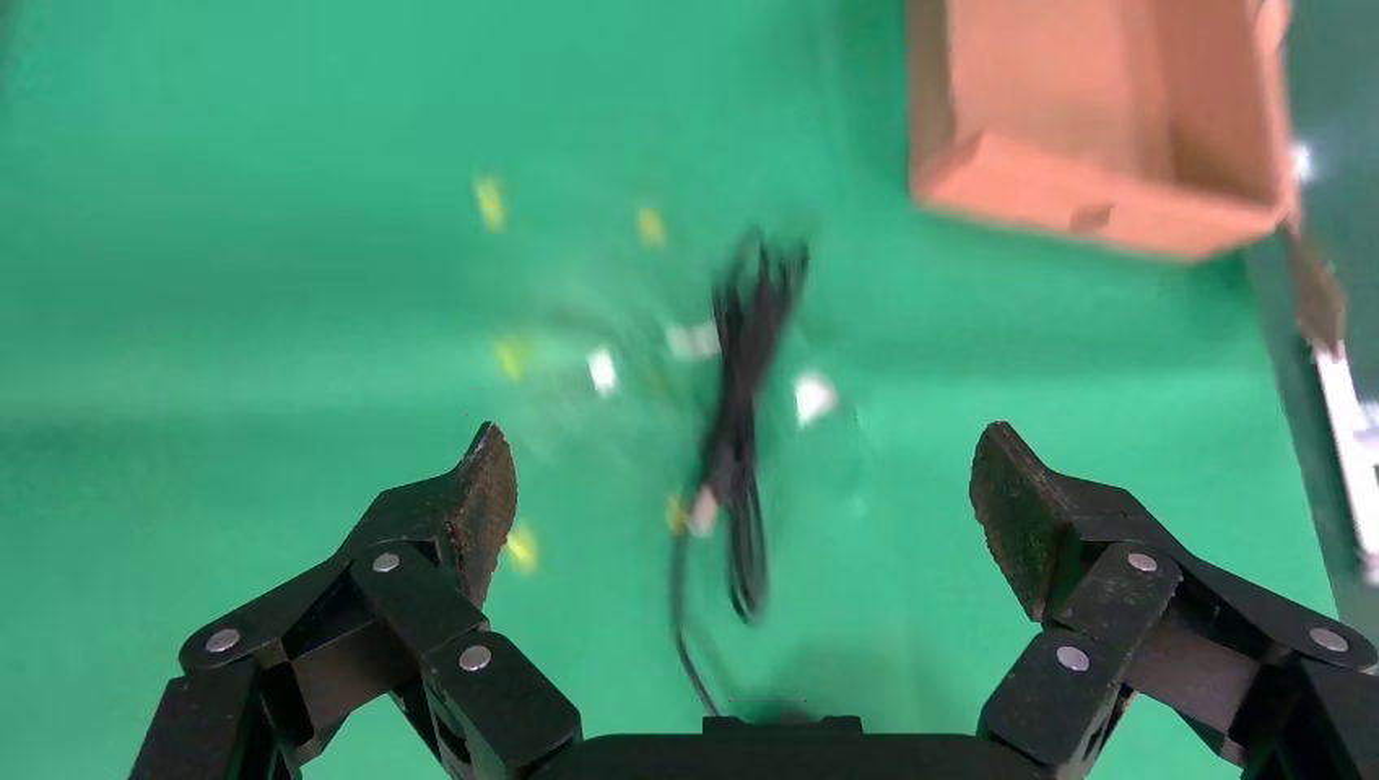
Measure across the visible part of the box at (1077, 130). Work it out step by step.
True span ≈ 19.8 cm
Edges: (909, 130), (1290, 130)
Apparent span = 1290 − 909 = 381 px
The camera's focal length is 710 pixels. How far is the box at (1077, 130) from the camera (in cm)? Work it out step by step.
Depth = focal length × true span / apparent span = 710 × 19.8 / 381 = 36.9 cm
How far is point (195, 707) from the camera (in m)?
0.08
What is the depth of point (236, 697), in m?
0.08
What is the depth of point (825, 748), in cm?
6.8
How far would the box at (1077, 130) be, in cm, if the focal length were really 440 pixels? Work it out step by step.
Depth = focal length × true span / apparent span = 440 × 19.8 / 381 = 22.9 cm
